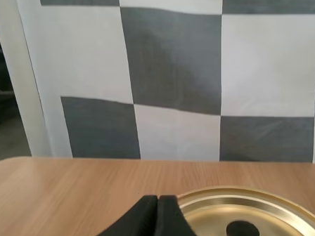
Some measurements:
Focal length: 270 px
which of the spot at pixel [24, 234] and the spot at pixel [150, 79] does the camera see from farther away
The spot at pixel [150, 79], it's more distant.
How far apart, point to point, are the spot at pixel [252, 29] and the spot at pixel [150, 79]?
178 mm or so.
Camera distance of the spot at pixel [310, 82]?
408 mm or so.
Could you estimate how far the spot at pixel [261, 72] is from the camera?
420 mm from the camera.
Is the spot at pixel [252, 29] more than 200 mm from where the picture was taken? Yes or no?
Yes
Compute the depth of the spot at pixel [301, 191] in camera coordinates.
That's 363 mm.
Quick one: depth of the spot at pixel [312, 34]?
The spot at pixel [312, 34] sits about 394 mm away.
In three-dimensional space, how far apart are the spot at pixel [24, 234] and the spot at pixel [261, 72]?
Approximately 391 mm.
